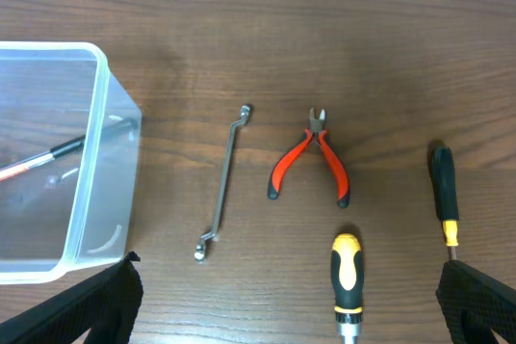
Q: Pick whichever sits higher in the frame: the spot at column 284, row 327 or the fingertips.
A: the fingertips
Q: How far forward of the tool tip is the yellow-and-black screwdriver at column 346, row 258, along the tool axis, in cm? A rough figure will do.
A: roughly 15 centimeters
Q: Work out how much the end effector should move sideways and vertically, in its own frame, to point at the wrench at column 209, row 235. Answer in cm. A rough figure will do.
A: left by 8 centimeters / down by 11 centimeters
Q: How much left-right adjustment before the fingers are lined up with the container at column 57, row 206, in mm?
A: left by 233 millimeters
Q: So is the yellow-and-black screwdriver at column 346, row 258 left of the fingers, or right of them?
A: right
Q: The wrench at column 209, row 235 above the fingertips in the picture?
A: yes
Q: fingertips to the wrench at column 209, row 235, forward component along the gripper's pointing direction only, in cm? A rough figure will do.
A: roughly 17 centimeters
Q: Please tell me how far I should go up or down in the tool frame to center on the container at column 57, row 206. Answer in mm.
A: down by 90 millimeters
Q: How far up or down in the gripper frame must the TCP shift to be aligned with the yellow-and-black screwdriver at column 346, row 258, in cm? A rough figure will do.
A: down by 11 centimeters
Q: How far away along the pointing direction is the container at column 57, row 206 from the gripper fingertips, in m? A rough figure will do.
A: roughly 0.20 meters
